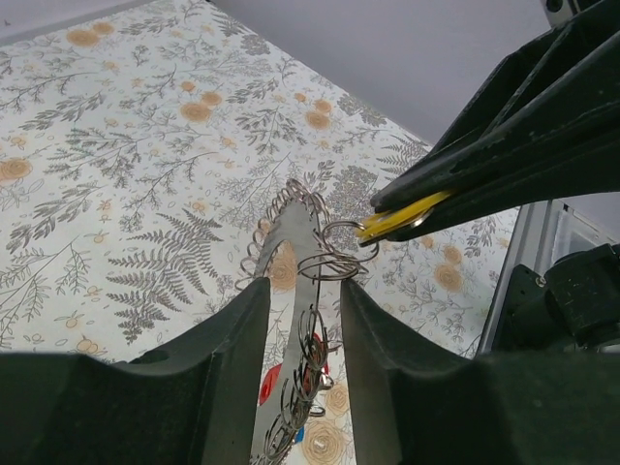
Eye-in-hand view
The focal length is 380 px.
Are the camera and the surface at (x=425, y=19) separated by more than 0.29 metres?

yep

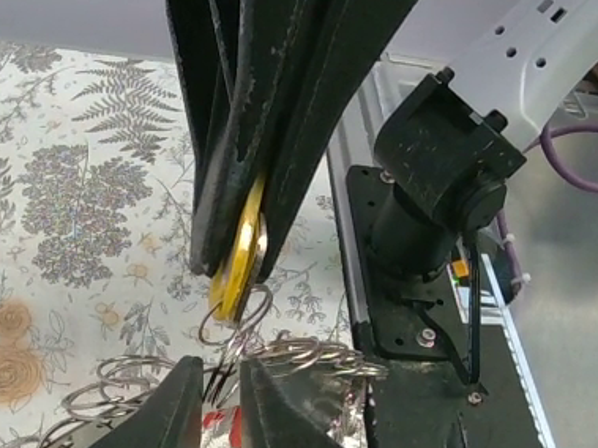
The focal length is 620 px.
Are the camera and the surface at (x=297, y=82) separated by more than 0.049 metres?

yep

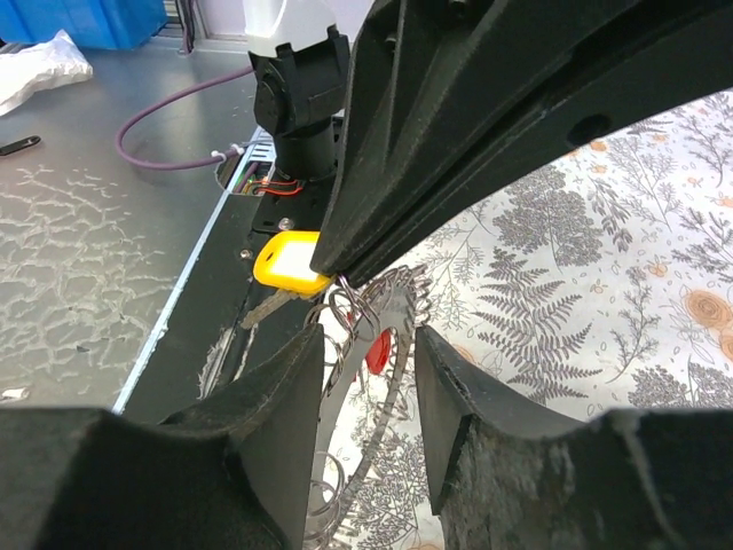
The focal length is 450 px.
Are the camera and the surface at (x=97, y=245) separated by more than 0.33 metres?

yep

